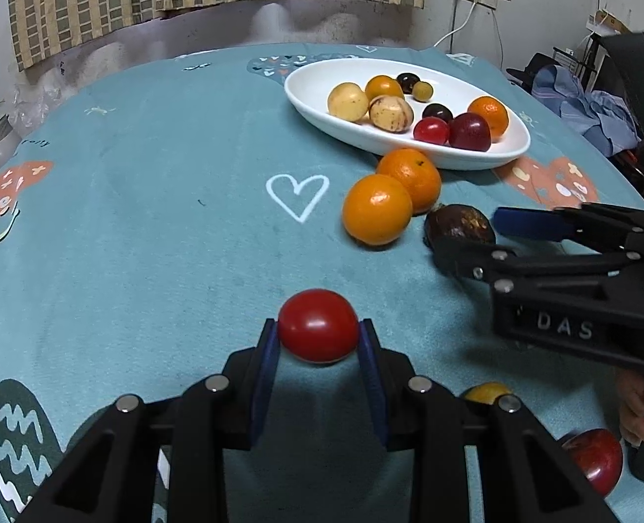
> Please tell me the depth of the point at (103, 398) as seen from the camera. Measure in inches.
Around 4.1 inches
> Which of the point at (353, 39) and the point at (397, 456) is at the greater distance from the camera?
The point at (353, 39)
> the depth at the point at (182, 203)? Measure in inches.
Around 7.3 inches
> Range to the point at (447, 87)? Measure in inches.
Around 12.9 inches
> Quick one: depth of the point at (406, 434)? Measure in inches.
Around 2.6 inches
> depth of the point at (394, 400)
Measure in inches.
Around 3.0 inches
> Can you estimate how far the point at (353, 39) is from the point at (182, 203)? Measure in inches.
Around 40.3 inches
